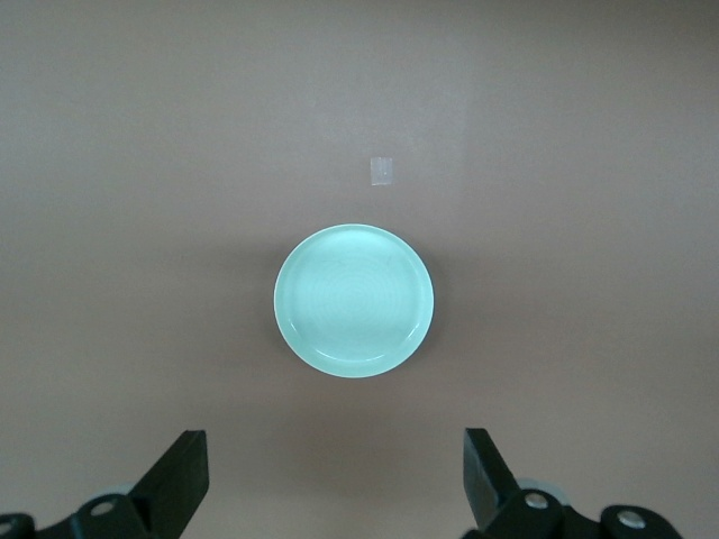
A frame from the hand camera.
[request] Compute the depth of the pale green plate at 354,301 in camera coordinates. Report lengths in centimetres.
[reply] around 51.9 centimetres
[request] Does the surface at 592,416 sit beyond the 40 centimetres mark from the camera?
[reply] yes
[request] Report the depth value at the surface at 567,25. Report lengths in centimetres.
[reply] around 45.9 centimetres
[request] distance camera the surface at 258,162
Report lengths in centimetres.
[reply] around 48.8 centimetres
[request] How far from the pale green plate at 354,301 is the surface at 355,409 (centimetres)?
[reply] around 14.1 centimetres
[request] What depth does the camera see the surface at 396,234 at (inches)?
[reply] around 19.9 inches
